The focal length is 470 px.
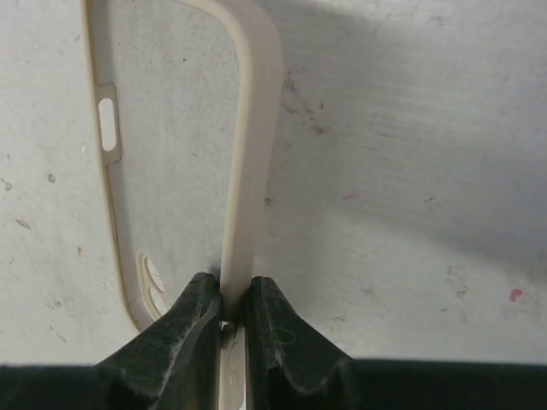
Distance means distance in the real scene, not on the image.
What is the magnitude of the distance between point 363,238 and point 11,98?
18.6cm

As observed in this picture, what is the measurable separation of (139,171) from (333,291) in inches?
3.93

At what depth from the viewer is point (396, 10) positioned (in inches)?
6.08

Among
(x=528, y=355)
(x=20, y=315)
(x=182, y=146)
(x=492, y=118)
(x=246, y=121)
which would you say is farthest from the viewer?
(x=20, y=315)

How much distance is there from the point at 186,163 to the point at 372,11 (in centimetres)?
8.0

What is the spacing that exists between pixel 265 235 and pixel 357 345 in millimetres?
65

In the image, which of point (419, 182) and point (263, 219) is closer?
point (419, 182)

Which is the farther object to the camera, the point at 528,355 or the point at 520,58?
the point at 528,355

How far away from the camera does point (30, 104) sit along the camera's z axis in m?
0.228

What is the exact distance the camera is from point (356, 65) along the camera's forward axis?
16.5cm

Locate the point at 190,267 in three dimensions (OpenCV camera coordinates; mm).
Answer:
(-29, 22, 159)

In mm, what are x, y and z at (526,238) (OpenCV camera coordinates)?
(87, 12, 167)

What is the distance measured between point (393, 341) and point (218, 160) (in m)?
0.125

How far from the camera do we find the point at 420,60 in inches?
6.20

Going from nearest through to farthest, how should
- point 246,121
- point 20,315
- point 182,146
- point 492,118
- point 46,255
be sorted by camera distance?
1. point 246,121
2. point 182,146
3. point 492,118
4. point 46,255
5. point 20,315

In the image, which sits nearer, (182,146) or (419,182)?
(182,146)

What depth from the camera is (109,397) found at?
35 mm

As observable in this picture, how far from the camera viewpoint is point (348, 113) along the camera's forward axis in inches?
6.78

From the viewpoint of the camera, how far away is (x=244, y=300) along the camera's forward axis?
12.7 centimetres

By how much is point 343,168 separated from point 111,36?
94 millimetres

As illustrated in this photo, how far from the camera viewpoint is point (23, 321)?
1.004ft

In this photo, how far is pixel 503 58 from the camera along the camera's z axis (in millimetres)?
149

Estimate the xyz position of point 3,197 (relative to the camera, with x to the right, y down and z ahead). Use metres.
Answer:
(-0.157, -0.005, 0.263)
